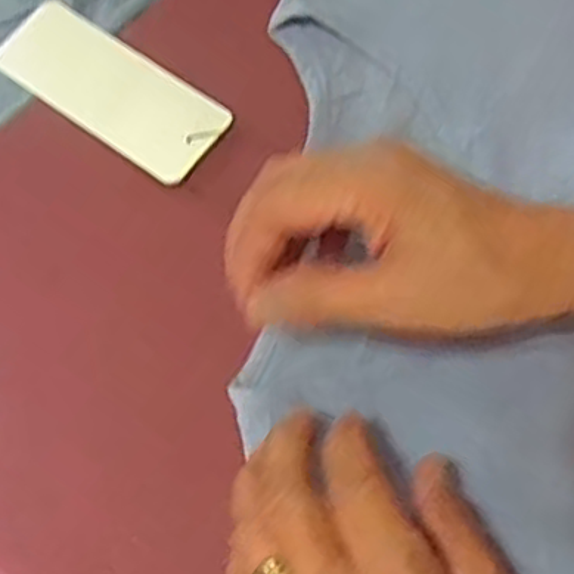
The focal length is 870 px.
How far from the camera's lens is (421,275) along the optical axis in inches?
12.08

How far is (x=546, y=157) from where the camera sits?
1.305 ft

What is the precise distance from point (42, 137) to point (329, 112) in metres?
0.138

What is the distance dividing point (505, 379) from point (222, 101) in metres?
0.187

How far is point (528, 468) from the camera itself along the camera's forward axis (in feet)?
1.193

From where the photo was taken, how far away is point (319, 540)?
28.9 cm

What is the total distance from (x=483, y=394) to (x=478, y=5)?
188mm

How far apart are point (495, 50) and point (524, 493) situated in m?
0.206

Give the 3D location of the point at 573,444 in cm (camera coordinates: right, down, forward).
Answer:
(12.2, 6.7, 36.6)

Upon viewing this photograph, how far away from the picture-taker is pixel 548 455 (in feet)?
1.199

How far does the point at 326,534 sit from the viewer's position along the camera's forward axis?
0.951ft

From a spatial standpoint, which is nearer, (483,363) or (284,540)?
(284,540)

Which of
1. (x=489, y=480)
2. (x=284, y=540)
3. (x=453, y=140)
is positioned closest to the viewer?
(x=284, y=540)

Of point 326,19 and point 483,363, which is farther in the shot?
point 326,19

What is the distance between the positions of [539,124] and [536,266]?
0.420 ft

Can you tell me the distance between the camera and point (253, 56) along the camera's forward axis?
0.430 meters

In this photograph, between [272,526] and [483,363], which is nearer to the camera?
[272,526]

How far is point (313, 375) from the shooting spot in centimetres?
37.1

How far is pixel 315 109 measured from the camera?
418mm

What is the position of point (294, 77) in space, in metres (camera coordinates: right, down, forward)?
(0.004, -0.101, 0.425)

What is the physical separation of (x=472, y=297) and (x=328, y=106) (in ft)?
0.505

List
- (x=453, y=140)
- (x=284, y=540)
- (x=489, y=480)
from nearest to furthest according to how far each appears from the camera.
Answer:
1. (x=284, y=540)
2. (x=489, y=480)
3. (x=453, y=140)

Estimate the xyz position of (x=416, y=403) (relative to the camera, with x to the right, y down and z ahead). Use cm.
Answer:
(5.6, 5.0, 37.2)
